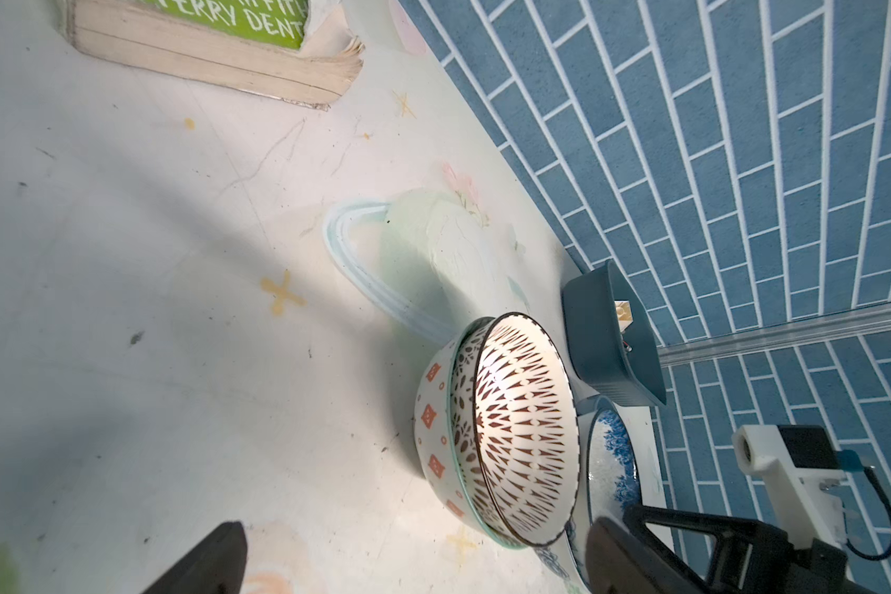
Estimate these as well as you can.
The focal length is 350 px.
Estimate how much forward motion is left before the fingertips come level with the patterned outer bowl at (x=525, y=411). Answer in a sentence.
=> In the gripper's forward direction, the gap from the tips to the patterned outer bowl at (x=525, y=411) measures 12.9 cm.
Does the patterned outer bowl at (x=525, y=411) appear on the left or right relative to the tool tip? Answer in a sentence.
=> The lateral correction needed for the patterned outer bowl at (x=525, y=411) is to the right.
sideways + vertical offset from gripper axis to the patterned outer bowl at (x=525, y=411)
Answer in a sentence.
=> To line the gripper up with the patterned outer bowl at (x=525, y=411) in its own frame, it should move 7.6 cm right and 7.1 cm down.
